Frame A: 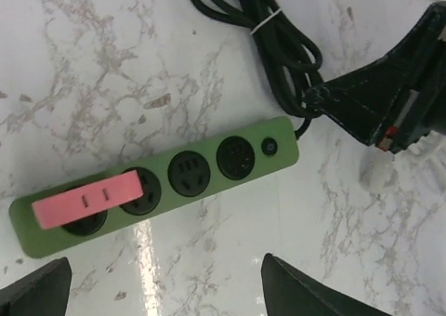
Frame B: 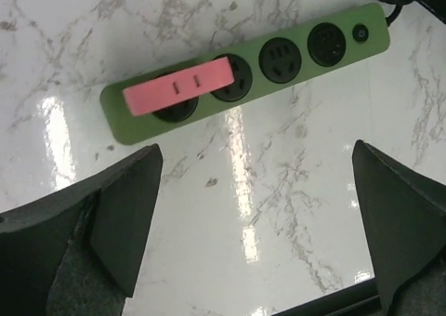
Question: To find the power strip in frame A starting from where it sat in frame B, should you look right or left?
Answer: left

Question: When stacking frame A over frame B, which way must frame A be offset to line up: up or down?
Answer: up

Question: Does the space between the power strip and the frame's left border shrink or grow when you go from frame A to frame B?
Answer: grow

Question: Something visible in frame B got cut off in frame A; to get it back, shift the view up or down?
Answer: down

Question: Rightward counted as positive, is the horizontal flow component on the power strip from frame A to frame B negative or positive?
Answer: positive

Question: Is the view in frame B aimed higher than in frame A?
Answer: no

